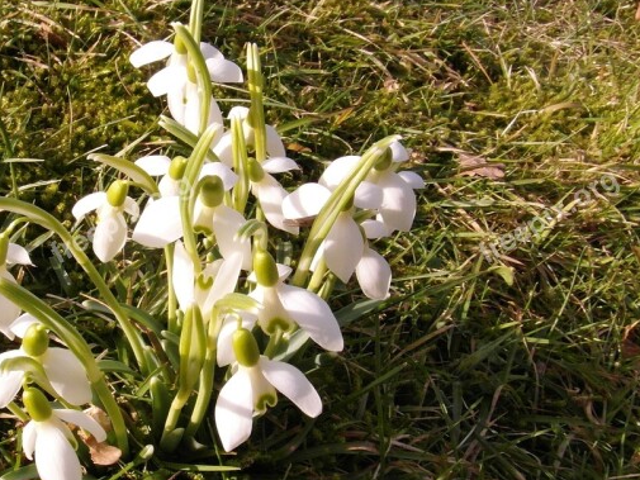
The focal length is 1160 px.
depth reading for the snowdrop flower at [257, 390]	0.33 metres
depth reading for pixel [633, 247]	0.55 metres
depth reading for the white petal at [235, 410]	0.33 metres
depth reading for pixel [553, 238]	0.55 metres
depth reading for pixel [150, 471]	0.40 metres
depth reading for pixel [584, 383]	0.50 metres
